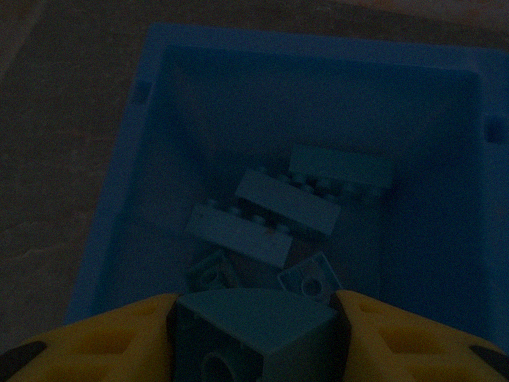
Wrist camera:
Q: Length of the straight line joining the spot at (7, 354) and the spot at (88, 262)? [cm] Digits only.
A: 6.1
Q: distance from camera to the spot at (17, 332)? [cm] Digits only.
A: 22.0
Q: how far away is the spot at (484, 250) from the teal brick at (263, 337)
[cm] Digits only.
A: 9.1
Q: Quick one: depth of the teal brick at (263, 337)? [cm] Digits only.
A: 6.7
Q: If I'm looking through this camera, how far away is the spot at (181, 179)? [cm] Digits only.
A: 18.5
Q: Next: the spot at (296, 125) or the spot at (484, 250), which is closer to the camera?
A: spot at (484, 250)
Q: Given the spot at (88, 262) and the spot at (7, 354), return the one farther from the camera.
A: spot at (88, 262)
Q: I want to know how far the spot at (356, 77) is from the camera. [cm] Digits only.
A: 14.2
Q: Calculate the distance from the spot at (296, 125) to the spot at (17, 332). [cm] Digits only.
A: 23.4
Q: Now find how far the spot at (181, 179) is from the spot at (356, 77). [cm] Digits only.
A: 10.6
